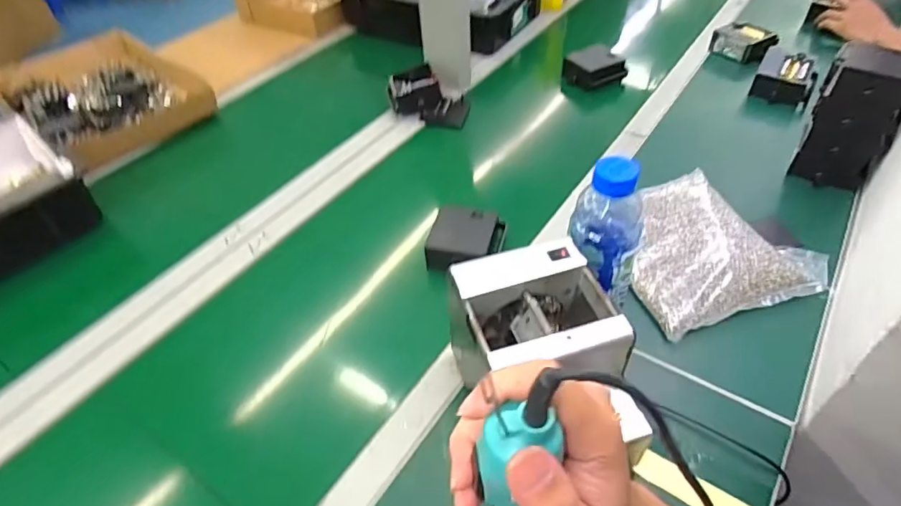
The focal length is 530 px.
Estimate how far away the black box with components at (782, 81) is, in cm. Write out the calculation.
Edge pixels: (758, 68), (813, 86)
True size ≈ 10.1 cm
Size in pixels = √((813 − 758)² + (86 − 68)²) = 58 px
Distance = focal length × true size ÷ size in pixels = 530 × 10.1 ÷ 58 = 92.3 cm
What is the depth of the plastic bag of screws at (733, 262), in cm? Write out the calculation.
Edge pixels: (652, 316), (827, 255)
True size ≈ 23.2 cm
Size in pixels = √((827 − 652)² + (316 − 255)²) = 185 px
Distance = focal length × true size ÷ size in pixels = 530 × 23.2 ÷ 185 = 66.5 cm
